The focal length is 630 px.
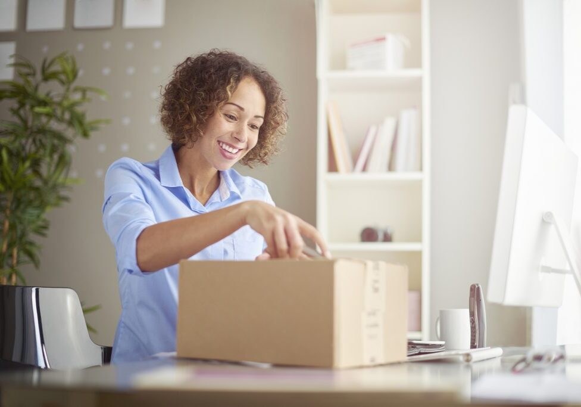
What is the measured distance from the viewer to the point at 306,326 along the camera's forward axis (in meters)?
0.80

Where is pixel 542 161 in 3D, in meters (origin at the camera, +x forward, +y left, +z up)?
(1.32, -0.53, 0.09)

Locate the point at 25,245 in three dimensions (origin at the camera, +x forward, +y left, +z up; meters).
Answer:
(3.15, 1.32, -0.21)

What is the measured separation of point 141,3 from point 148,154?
2.70 ft

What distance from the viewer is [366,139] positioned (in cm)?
281

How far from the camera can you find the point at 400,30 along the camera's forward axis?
9.96 ft

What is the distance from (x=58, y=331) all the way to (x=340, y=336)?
961 mm

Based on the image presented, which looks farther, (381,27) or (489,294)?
(381,27)

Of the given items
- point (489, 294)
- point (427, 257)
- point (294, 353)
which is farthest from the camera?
point (427, 257)

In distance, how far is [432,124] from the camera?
3033 mm

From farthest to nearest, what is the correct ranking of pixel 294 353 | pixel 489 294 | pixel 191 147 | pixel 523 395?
1. pixel 191 147
2. pixel 489 294
3. pixel 294 353
4. pixel 523 395

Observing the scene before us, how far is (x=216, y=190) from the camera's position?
5.50 feet

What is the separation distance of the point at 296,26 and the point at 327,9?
0.93 feet

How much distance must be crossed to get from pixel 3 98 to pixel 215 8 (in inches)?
47.4

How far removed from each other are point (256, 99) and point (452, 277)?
1656mm

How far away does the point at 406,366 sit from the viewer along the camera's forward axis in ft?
2.88

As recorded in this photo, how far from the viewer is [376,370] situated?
0.78 metres

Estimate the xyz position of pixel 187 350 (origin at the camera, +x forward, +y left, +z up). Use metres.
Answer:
(0.88, 0.14, -0.20)

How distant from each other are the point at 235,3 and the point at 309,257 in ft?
8.53

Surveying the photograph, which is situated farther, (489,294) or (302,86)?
(302,86)

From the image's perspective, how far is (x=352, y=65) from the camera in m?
2.85

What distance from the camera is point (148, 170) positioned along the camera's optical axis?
1486 mm

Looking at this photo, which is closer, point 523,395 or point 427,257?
point 523,395
